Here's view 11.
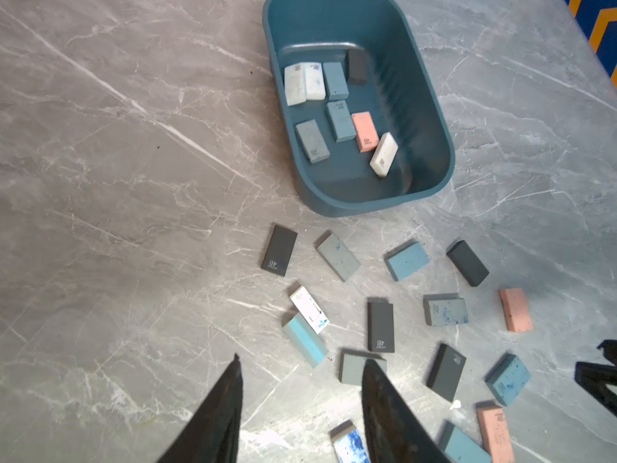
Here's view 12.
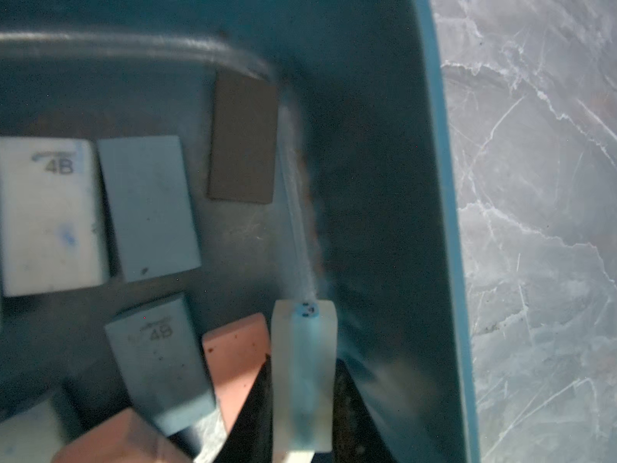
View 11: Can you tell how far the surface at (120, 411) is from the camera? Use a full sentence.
The depth of the surface at (120, 411) is 217 millimetres.

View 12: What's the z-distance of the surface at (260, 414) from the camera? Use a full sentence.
The camera depth at the surface at (260, 414) is 70 millimetres.

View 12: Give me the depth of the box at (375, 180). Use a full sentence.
The box at (375, 180) sits 83 millimetres from the camera.

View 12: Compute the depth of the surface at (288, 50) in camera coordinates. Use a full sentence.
The surface at (288, 50) sits 95 millimetres from the camera.

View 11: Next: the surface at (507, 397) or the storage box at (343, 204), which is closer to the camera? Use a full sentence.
Measured from the camera, the closer of the surface at (507, 397) and the storage box at (343, 204) is the storage box at (343, 204).

